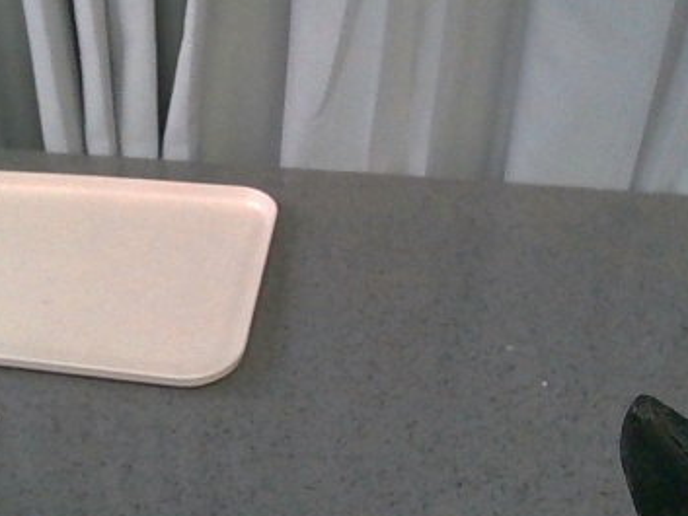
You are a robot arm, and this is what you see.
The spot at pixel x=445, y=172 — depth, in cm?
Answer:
The camera is 69.0 centimetres from the spot at pixel x=445, y=172.
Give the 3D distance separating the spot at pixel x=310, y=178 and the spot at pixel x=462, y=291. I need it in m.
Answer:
Straight line: 0.190 metres.
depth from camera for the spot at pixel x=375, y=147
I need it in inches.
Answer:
About 26.2 inches.
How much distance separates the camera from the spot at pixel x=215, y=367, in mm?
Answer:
Close to 452 millimetres.
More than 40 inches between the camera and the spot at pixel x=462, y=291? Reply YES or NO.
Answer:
NO
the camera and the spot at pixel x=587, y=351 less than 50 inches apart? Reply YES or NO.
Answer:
YES
